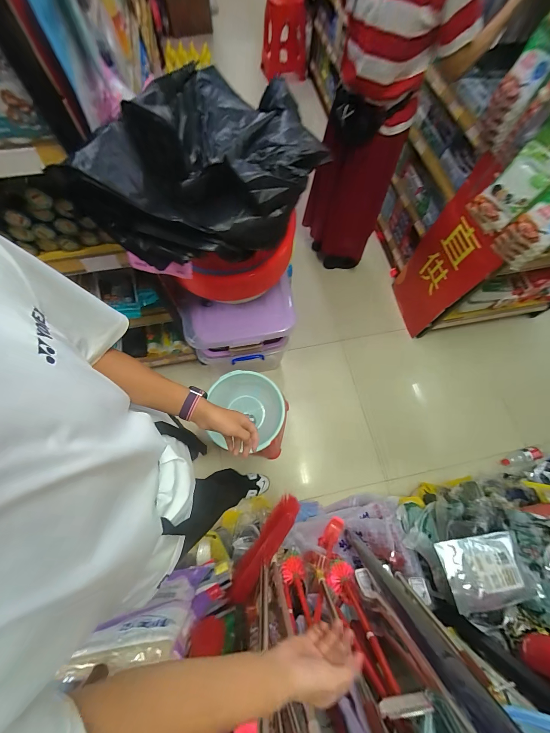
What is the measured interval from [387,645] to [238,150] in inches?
54.72

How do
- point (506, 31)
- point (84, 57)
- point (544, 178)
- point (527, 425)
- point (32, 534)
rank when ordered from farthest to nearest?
point (527, 425) → point (506, 31) → point (544, 178) → point (84, 57) → point (32, 534)

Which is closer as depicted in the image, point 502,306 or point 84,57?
point 84,57

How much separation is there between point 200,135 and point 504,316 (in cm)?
189.7

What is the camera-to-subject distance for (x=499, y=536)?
88.5 cm

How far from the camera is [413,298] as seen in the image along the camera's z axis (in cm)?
160.1

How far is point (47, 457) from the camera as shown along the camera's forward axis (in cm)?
20.3

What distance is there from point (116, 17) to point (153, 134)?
1087 millimetres

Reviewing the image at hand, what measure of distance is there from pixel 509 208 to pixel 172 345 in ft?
4.72

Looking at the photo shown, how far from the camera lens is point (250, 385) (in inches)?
47.51

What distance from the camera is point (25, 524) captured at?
18.3 centimetres

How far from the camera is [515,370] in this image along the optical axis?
6.706 feet

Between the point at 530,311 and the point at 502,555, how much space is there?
144.8cm

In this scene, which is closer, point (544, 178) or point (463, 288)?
point (544, 178)

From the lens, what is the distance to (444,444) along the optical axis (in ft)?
5.97

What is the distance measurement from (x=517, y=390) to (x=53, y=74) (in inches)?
108.83

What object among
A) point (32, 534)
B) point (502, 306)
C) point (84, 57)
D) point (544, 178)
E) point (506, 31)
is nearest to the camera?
point (32, 534)

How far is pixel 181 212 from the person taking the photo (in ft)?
1.82

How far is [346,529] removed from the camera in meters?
1.13

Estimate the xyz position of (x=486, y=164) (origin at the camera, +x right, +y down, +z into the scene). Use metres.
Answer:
(0.795, -0.759, 1.021)

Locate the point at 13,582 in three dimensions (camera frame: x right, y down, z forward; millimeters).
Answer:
(-166, 137, 173)

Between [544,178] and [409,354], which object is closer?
[544,178]

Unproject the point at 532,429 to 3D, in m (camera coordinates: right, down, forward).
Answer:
(1.839, 0.453, 1.941)
